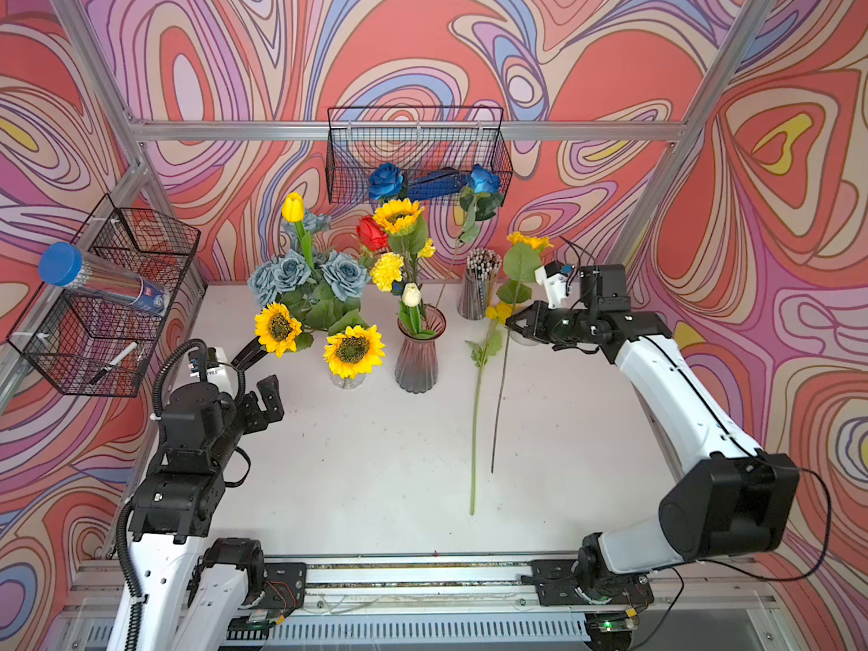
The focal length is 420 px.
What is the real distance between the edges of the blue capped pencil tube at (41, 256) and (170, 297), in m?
0.199
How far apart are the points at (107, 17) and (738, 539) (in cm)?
120.7
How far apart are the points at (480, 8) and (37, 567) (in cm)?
121.6
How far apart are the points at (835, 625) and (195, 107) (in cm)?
142.7
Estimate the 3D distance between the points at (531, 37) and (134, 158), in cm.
86.1
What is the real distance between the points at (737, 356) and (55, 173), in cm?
126.7
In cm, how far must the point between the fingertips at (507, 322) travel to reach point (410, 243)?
24.7
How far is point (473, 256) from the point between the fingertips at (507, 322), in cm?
25.5
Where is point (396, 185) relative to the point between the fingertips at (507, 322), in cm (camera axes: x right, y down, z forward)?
-21.8, -24.4, -6.8
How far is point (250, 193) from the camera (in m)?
1.047
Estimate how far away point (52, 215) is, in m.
0.712
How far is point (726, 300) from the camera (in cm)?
82.2
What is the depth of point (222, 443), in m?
0.559
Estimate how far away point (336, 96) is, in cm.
88.0
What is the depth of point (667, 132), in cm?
91.2
